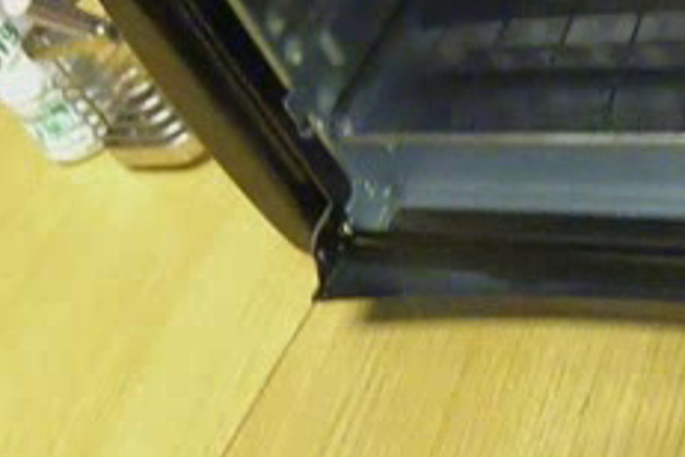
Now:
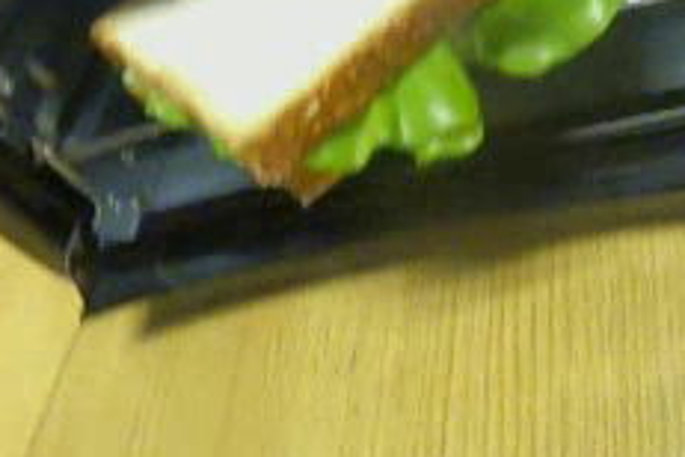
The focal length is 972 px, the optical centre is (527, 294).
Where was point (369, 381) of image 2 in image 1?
[599, 432]
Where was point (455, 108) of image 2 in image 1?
moved
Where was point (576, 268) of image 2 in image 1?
out of view
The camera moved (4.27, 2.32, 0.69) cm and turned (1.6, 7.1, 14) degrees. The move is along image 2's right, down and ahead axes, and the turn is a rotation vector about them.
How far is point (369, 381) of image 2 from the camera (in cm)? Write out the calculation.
Same point in image 1: (599, 432)
Lens distortion: too large to triangulate
Depth by eye: about 26.9 cm
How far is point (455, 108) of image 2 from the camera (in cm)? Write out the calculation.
Same point in image 1: it moved, so can't triangulate
Depth by eye: about 20.9 cm
